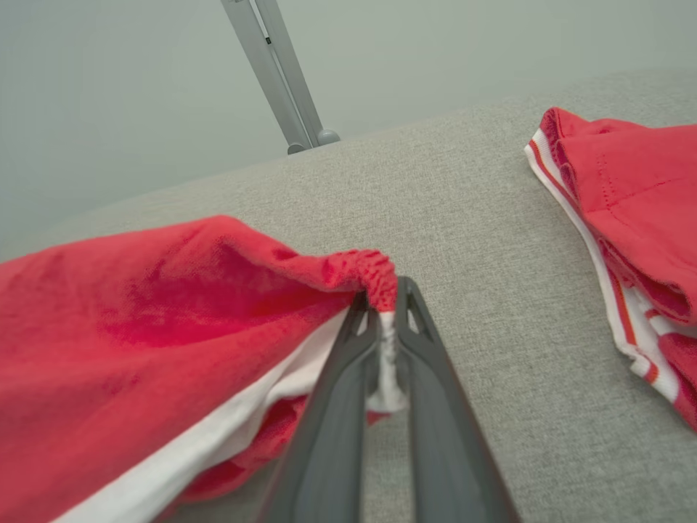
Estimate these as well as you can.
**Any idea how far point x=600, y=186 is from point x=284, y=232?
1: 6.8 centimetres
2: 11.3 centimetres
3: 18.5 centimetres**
3

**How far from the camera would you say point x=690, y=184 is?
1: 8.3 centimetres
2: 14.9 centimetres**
2

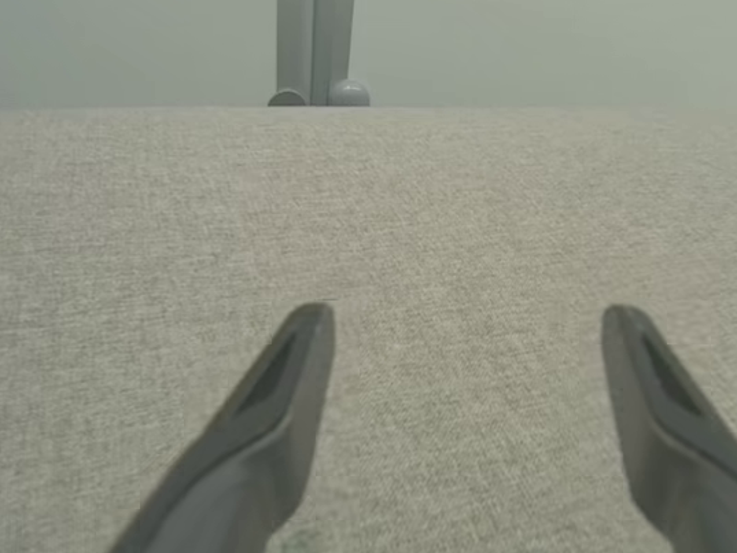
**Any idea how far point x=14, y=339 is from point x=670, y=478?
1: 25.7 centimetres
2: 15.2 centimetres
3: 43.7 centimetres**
2

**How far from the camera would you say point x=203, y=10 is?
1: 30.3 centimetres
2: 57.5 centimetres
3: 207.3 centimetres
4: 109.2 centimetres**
2

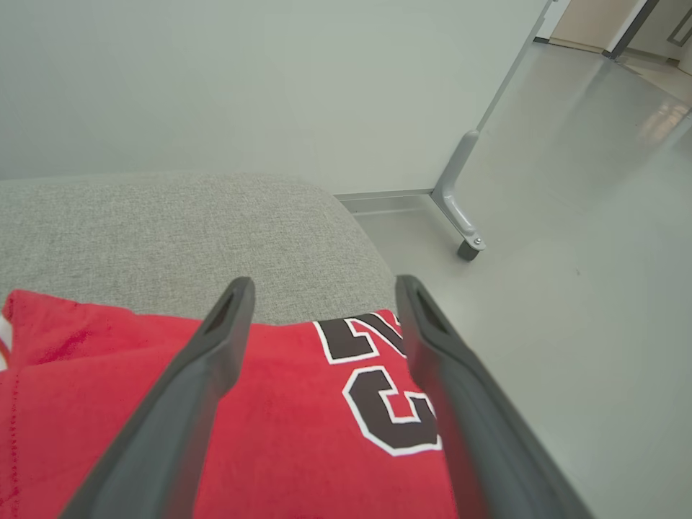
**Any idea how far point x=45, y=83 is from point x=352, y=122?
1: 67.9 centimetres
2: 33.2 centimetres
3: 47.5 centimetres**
3

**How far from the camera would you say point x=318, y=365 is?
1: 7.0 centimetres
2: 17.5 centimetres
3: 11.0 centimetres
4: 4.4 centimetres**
2

